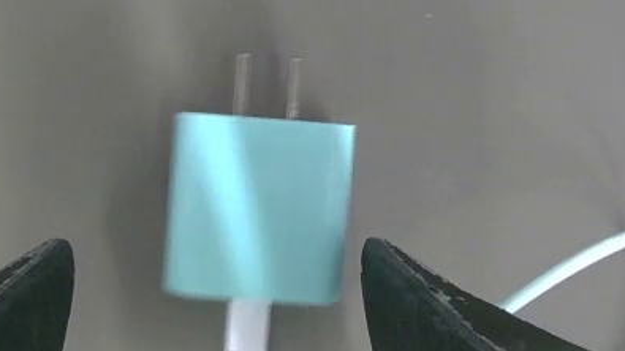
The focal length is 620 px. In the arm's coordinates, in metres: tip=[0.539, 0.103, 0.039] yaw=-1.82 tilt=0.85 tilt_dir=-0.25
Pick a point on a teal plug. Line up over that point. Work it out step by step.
Teal plug: at (258, 203)
Where the gripper would land: (217, 252)
Gap right in the image ≈ 0.009 m
Gap up in the image ≈ 0.013 m
Image right, in the arm's axes = (cos(yaw), sin(yaw)) = (cos(-1.82), sin(-1.82)) = (-0.247, -0.969)
Image up, in the arm's axes = (-sin(yaw), cos(yaw)) = (0.969, -0.247)
Move = gap right * image right + gap up * image up = 0.009 * (-0.247, -0.969) + 0.013 * (0.969, -0.247) = (0.010, -0.012) m
New position = tip + move = (0.539, 0.103) + (0.010, -0.012) = (0.549, 0.091) m
Distance to move = sqrt(0.010^2 + (-0.012)^2) = 0.016 m
Lined up before the move (within 0.02 m)? 0.016 < 0.02, so yes
